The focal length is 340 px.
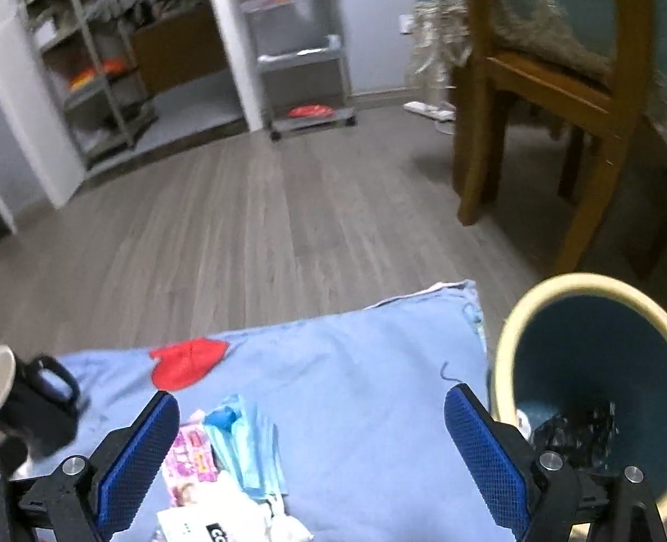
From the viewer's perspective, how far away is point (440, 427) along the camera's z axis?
23.7 centimetres

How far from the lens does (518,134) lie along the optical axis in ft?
3.686

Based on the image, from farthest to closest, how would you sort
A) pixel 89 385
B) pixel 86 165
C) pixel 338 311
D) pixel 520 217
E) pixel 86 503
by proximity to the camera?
pixel 86 165, pixel 520 217, pixel 338 311, pixel 89 385, pixel 86 503

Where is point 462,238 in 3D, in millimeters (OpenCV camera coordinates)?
(294, -78, 739)

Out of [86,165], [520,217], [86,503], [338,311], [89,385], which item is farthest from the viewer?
[86,165]

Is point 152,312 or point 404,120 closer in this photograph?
point 152,312

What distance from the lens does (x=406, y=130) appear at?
1.191 m

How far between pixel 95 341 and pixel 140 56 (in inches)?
114.80

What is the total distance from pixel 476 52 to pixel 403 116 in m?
0.810

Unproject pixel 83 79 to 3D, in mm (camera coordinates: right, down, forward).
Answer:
(-1363, -1119, 1304)

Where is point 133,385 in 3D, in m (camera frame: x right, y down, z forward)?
(-0.203, 0.113, 0.289)

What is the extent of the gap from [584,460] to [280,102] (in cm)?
146.2

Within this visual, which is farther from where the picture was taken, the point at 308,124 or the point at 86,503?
the point at 308,124

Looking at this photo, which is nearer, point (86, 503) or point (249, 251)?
point (86, 503)

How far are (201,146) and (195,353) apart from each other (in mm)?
1347

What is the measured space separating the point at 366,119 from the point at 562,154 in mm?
788

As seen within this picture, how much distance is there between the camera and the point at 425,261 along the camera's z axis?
0.703 meters

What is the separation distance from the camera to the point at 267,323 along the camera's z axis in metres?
0.641

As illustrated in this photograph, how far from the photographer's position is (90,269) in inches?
34.48

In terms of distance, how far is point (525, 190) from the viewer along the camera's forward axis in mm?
851

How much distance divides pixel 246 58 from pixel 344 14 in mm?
440

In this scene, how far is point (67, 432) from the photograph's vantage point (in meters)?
0.249

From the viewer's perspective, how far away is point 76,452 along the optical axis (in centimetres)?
23.9
